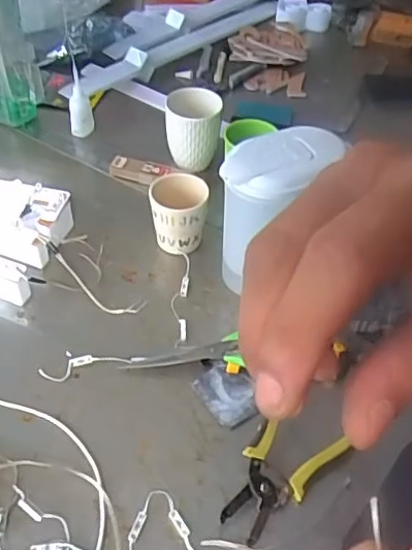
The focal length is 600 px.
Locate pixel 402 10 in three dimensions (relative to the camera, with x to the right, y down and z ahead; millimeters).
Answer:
(396, -534, 1204)

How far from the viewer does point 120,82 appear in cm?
107.9

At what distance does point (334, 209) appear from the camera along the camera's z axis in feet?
0.532

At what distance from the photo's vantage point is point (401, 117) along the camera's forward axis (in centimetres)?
110.9

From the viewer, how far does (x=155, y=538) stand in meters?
0.537

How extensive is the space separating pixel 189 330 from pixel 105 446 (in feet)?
0.554

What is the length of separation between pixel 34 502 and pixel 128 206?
42.4 centimetres

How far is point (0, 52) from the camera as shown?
90.6 cm

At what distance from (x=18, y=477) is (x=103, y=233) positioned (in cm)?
34.1

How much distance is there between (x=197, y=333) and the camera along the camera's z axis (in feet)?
2.272

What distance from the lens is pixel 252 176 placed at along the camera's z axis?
59.6cm

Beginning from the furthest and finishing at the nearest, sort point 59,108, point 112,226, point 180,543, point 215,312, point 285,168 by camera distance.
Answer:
point 59,108 > point 112,226 > point 215,312 > point 285,168 > point 180,543

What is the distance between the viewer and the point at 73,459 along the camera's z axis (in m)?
0.578

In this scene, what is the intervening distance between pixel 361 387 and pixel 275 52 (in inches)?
42.48

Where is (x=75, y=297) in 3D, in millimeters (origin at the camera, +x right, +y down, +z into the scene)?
(-156, 27, 715)

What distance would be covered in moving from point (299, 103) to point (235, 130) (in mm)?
308

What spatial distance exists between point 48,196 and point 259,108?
16.77 inches

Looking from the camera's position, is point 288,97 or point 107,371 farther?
point 288,97

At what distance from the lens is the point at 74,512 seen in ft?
1.785

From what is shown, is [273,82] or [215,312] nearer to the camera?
[215,312]

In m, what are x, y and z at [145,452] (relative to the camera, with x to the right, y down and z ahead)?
(-0.060, 0.174, 0.586)

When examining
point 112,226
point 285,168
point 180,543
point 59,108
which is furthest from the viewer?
point 59,108

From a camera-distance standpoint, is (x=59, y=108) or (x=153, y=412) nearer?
(x=153, y=412)
